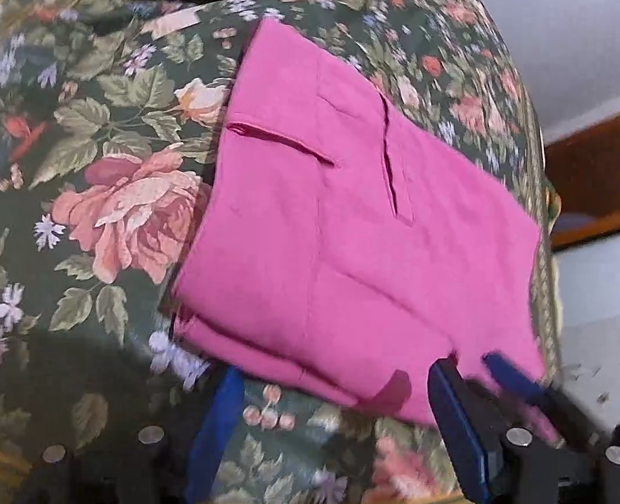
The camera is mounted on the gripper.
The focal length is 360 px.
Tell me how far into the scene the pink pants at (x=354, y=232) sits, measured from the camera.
That's 5.8 in.
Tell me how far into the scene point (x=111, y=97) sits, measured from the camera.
That's 5.4 in.
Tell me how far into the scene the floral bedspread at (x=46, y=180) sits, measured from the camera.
That's 4.3 in.
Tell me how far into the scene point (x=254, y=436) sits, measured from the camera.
That's 4.1 in.
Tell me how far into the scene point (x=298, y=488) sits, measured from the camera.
That's 3.9 in.
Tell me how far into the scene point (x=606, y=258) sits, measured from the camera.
That's 41.1 in.
